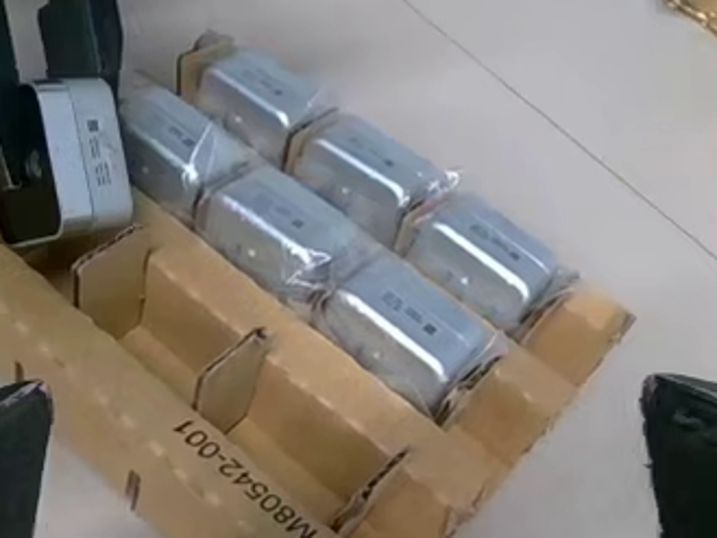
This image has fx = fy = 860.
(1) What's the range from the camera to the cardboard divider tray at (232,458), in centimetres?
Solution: 20.5
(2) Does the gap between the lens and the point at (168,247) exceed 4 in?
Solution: yes
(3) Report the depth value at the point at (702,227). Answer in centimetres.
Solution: 39.3
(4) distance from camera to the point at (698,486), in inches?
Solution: 3.5
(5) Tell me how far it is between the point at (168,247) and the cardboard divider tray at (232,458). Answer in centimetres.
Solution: 7.2
